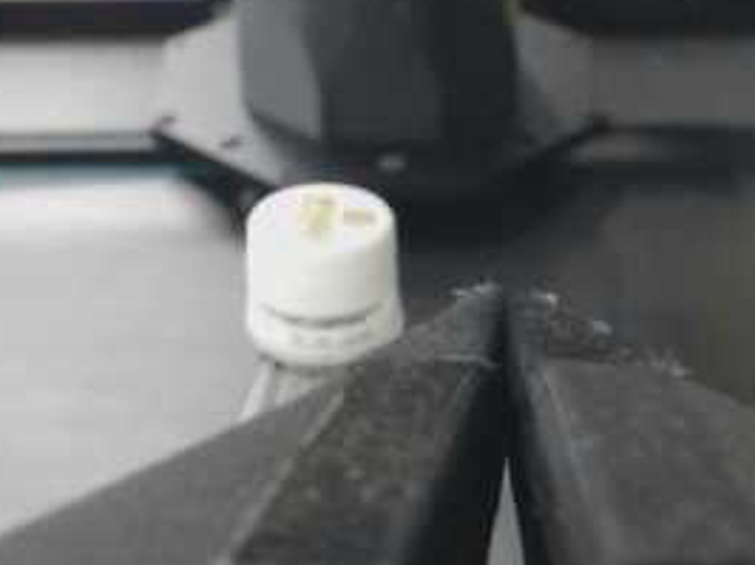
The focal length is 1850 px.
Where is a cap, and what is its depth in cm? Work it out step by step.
Pixel: (319, 273)
Opposite edges: (245, 281), (398, 281)
Span in pixels = 398 - 245 = 153 px
Real span ≈ 3.2 cm
Distance = focal length * real span / span in pixels = 1850 * 3.2 / 153 = 38.7 cm
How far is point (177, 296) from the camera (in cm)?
74.1
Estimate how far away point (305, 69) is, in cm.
77.2
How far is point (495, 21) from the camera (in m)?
0.775
